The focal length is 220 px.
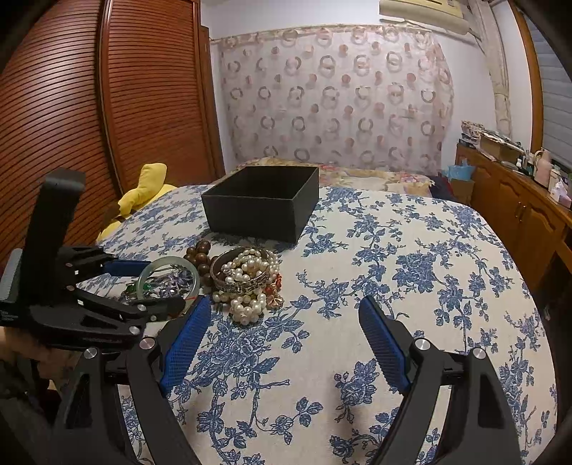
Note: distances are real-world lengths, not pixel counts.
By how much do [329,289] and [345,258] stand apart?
4.8 cm

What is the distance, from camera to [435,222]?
272mm

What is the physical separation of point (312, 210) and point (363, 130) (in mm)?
1915

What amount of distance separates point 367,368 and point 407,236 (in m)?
0.184

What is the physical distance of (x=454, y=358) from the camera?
0.061 meters

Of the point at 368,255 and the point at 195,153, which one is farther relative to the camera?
the point at 195,153

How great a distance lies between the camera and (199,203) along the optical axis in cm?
40.0

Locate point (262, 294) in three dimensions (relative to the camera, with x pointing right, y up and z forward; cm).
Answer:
(-1.9, -4.5, 18.4)

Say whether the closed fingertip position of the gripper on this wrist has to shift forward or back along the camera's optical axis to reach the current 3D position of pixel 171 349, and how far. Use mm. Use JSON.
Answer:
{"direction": "back", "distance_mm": 60}

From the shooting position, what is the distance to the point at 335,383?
12.4 centimetres

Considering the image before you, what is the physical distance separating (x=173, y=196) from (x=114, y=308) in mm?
399

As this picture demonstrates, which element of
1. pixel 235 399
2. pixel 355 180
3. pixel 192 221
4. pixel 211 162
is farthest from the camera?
pixel 211 162

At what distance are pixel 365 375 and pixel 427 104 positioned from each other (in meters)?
2.228

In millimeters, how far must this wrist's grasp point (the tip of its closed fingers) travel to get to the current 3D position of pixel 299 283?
81

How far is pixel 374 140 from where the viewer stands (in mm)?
1813

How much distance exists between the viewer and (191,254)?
0.800 ft

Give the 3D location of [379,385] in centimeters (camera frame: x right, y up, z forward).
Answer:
(6.5, -9.8, 11.6)

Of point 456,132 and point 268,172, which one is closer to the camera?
point 268,172

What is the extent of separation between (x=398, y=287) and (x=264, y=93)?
2265 millimetres

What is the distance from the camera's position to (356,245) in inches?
9.77

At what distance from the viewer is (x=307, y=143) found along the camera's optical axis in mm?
2026

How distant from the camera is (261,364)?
0.467 feet

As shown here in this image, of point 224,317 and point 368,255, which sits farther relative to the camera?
point 368,255

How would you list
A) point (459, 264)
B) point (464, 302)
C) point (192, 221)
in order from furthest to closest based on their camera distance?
point (192, 221), point (459, 264), point (464, 302)

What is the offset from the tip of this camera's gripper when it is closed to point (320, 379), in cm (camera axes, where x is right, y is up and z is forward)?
(2.3, -5.8, -0.1)

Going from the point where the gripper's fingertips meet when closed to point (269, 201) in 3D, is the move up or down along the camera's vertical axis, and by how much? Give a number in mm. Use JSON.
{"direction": "up", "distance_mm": 80}

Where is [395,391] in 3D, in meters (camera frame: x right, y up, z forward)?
(0.075, -0.101, 0.110)
